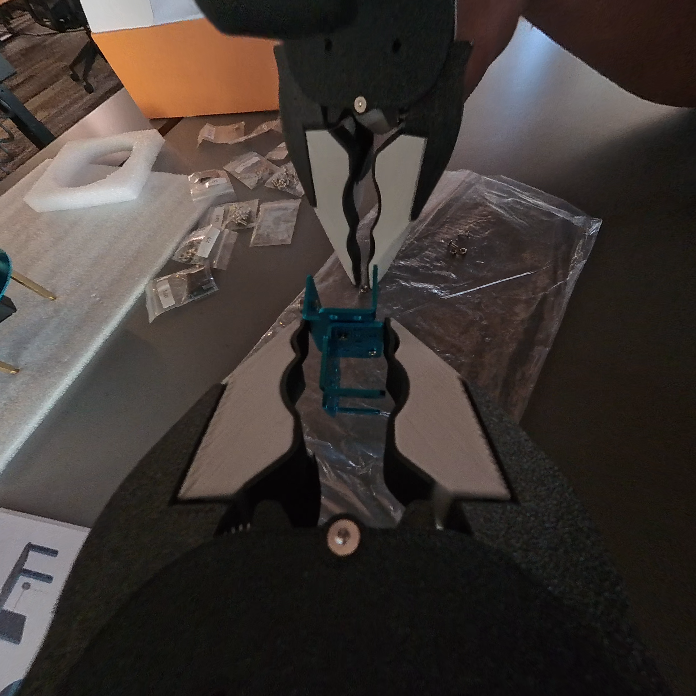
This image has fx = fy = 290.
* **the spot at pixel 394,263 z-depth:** 236 mm
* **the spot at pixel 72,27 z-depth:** 2173 mm
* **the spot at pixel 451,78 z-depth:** 126 mm
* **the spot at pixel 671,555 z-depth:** 137 mm
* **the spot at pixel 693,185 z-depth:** 235 mm
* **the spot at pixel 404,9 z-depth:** 114 mm
